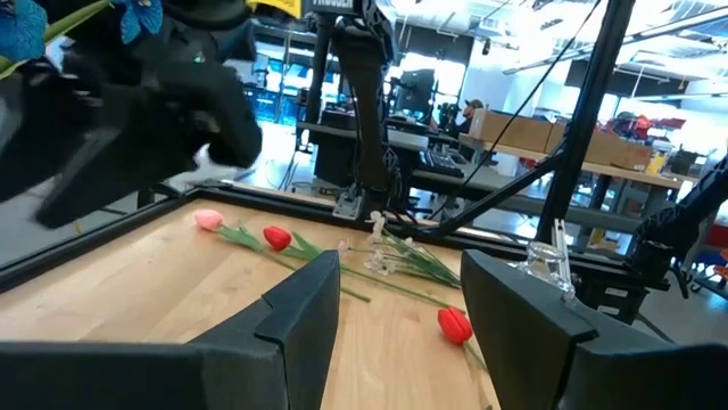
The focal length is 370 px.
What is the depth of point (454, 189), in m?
1.28
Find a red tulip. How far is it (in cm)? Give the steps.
Location: (453, 322)
Opposite edges: (439, 310), (468, 339)
Size in pixels = sqrt((468 - 439)^2 + (339 - 310)^2) = 41 px
Physical size ≈ 4.7 cm
Distance = focal length * physical size / size in pixels = 370 * 4.7 / 41 = 42.4 cm
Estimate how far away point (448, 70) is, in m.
4.87
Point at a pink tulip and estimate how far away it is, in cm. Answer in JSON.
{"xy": [208, 218], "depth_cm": 62.2}
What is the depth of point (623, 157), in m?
3.22
